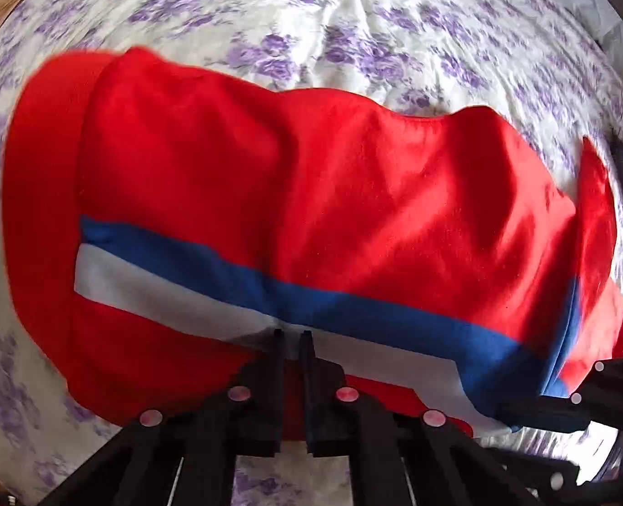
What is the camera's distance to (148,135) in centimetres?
8.9

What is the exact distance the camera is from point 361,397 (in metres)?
0.068

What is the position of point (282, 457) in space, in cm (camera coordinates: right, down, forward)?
(-1.0, 8.5, 9.3)

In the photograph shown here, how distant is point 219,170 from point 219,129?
0.017 meters

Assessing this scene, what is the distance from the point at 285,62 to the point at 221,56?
35 millimetres

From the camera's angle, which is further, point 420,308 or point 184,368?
point 420,308

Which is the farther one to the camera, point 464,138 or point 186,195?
point 464,138

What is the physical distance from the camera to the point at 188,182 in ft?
0.311

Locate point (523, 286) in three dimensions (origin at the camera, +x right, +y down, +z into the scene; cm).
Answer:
(12.0, 1.6, 12.3)

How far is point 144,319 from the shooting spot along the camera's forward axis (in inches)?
3.53

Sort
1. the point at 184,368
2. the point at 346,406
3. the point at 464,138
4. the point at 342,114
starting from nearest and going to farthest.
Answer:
the point at 346,406 → the point at 184,368 → the point at 342,114 → the point at 464,138

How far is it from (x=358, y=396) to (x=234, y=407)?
0.110ft

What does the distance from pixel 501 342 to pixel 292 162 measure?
13.4 centimetres

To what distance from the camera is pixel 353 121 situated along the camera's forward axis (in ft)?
0.368

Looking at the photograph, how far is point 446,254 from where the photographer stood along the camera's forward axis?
11.9 cm

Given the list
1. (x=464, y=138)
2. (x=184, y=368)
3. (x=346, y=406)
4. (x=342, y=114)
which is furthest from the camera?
(x=464, y=138)

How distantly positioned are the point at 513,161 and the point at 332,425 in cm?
15.9

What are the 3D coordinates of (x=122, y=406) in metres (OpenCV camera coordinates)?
(-0.072, 0.058, 0.077)

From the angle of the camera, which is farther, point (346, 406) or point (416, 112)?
point (416, 112)

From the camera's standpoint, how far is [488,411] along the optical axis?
4.57 inches

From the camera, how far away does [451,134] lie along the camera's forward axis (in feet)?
0.439

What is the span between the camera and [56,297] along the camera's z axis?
0.246 ft

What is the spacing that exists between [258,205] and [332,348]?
61 mm
